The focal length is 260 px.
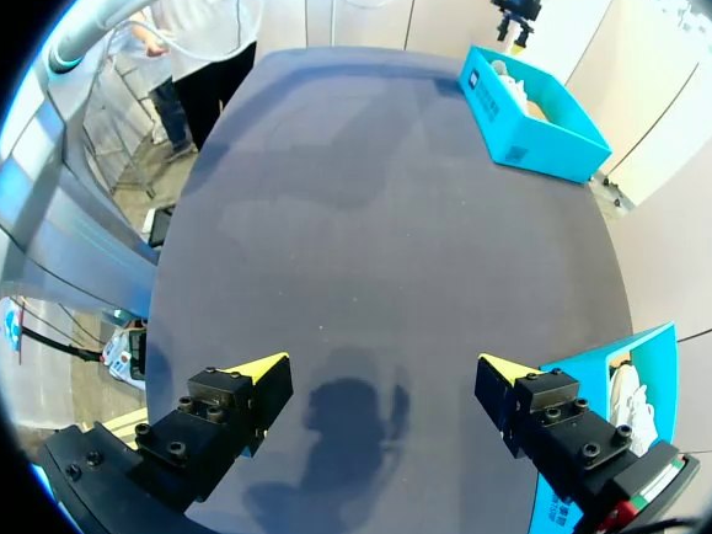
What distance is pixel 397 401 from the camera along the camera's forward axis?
0.304 metres

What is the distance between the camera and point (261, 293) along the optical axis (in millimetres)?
357

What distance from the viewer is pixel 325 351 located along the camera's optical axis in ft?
1.078

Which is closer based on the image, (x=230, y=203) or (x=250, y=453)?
(x=250, y=453)

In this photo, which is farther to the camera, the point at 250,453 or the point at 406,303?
the point at 406,303

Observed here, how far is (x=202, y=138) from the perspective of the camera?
951mm

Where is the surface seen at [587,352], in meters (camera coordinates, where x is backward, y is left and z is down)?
(-0.311, -0.413, 0.160)

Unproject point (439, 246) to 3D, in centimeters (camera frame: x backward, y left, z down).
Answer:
(-38.4, -12.8, -3.1)

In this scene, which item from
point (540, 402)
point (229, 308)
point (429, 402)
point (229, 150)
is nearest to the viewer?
point (540, 402)

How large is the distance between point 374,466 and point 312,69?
3.004 feet

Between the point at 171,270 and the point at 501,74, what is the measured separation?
2.896ft

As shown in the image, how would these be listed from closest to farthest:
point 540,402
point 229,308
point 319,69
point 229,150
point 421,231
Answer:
point 540,402 < point 229,308 < point 421,231 < point 229,150 < point 319,69

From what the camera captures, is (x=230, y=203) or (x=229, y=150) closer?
(x=230, y=203)

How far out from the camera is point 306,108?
51.1 cm

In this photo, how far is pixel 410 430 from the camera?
28.8cm

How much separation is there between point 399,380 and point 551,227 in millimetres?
413

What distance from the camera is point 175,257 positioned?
1.234ft

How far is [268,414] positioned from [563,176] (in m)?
0.697

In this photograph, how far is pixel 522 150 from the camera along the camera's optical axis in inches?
16.01

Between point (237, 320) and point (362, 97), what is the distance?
21.46 inches

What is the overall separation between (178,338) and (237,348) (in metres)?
0.113

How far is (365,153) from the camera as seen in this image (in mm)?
454

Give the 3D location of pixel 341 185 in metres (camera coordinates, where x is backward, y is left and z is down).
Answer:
(-0.425, 0.027, -0.138)
